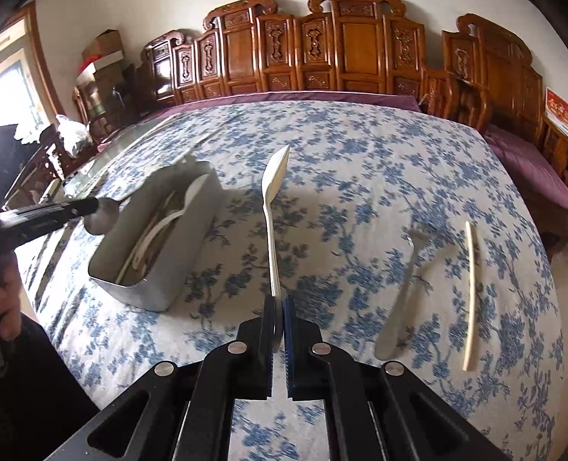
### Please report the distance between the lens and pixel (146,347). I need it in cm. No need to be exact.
19 centimeters

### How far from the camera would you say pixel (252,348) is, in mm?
76 millimeters

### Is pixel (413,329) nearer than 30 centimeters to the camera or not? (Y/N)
Y

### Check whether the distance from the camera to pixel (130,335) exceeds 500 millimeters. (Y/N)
N

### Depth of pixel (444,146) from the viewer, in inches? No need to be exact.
15 inches

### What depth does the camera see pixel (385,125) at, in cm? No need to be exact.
46 centimeters

